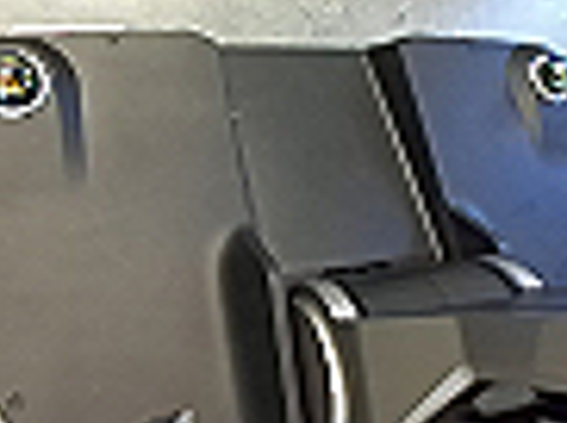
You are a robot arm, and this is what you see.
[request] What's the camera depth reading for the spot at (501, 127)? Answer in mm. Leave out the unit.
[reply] 589
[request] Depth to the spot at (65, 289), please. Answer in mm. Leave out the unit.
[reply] 409
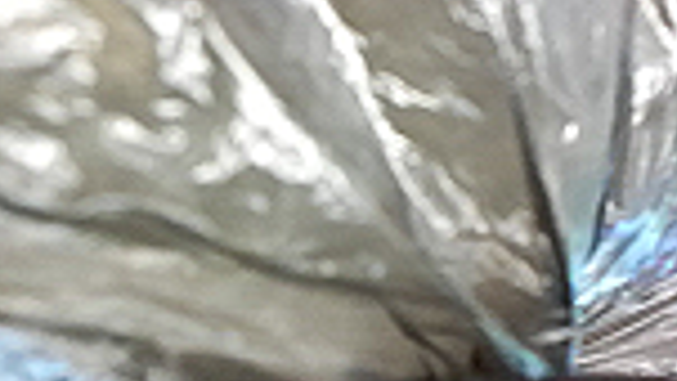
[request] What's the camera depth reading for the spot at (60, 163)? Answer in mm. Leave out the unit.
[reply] 80
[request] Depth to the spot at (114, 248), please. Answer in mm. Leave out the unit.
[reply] 87
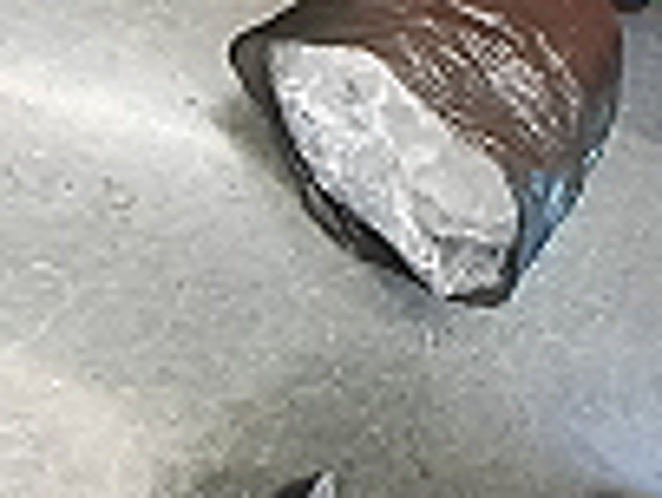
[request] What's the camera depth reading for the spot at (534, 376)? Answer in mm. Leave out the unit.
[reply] 659
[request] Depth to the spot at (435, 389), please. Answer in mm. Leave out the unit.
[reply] 621
